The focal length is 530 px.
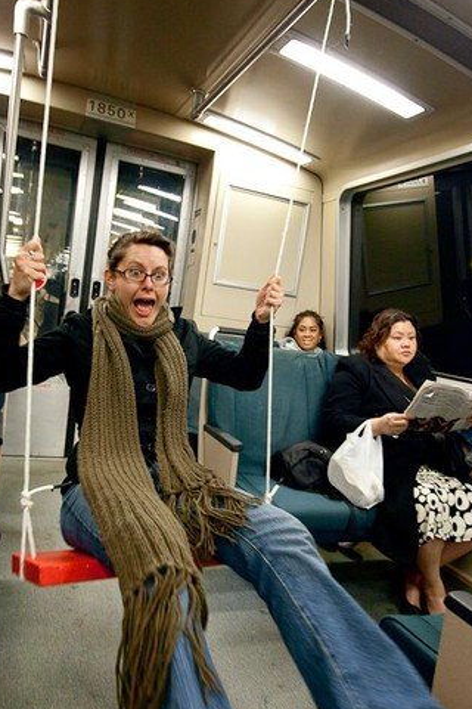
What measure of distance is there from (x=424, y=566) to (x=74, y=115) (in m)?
3.96

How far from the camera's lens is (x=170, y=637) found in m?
0.97

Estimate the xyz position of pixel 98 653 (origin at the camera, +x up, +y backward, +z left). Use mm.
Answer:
(-1057, -1787, 488)

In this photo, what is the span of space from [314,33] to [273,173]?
188 cm

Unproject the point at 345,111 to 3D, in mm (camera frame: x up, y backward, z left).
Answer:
(1527, -3442, -695)

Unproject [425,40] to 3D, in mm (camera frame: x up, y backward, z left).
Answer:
(1473, -2592, -894)

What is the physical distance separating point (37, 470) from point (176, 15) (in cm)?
290

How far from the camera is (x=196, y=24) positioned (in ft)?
9.32

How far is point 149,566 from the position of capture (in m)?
1.09

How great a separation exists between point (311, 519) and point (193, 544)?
88cm

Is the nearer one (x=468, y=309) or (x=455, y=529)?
(x=455, y=529)

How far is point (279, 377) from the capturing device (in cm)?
275

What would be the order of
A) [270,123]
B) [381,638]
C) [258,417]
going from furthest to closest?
[270,123] > [258,417] > [381,638]

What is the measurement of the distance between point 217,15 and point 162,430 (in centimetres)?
222

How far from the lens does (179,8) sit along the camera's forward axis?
2721 millimetres

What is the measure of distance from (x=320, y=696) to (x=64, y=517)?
845mm

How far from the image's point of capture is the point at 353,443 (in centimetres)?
220

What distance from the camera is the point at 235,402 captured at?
8.71 feet

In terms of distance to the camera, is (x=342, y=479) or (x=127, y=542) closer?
(x=127, y=542)

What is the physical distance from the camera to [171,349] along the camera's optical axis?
5.50ft

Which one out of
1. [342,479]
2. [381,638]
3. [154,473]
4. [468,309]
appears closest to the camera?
[381,638]

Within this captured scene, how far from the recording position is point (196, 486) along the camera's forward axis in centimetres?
147

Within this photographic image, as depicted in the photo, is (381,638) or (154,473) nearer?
(381,638)
